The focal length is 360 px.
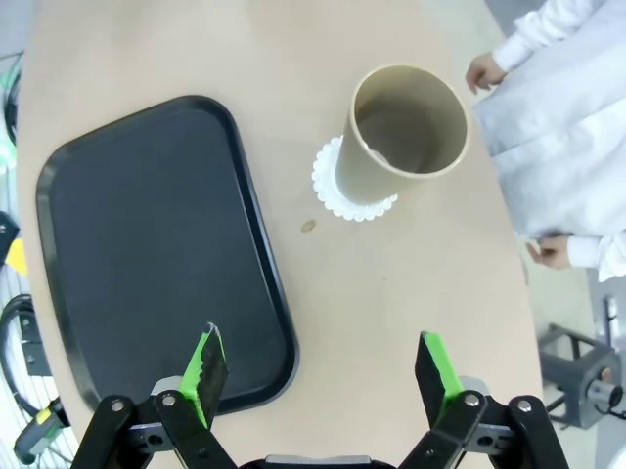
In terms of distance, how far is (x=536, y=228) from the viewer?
57.1cm

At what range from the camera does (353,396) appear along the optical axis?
354 mm

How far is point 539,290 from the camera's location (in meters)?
1.312

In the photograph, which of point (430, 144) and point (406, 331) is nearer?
point (430, 144)

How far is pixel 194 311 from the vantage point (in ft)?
1.129

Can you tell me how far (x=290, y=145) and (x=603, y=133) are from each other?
413mm

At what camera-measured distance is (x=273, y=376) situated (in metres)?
0.346

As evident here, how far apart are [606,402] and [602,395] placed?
3.0cm

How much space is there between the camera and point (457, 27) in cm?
135.2

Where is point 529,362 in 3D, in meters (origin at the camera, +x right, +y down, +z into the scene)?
(0.265, 0.148, 0.375)

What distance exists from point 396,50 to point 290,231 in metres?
0.262

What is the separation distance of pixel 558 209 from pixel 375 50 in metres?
0.385

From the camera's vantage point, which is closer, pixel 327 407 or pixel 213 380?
pixel 213 380

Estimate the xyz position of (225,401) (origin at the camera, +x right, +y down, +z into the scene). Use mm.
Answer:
(-98, 164, 338)

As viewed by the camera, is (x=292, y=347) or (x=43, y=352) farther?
(x=43, y=352)

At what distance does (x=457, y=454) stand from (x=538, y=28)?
668 millimetres

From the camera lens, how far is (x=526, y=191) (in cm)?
53.7

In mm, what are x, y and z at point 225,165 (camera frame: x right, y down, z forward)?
(-98, -82, 357)

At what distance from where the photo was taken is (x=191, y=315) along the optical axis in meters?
0.343

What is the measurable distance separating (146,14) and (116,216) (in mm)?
284

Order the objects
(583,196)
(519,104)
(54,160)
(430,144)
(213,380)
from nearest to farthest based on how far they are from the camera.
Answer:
(213,380)
(430,144)
(54,160)
(583,196)
(519,104)

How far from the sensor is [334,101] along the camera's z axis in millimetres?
377

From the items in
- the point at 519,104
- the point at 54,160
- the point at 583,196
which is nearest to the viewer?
the point at 54,160
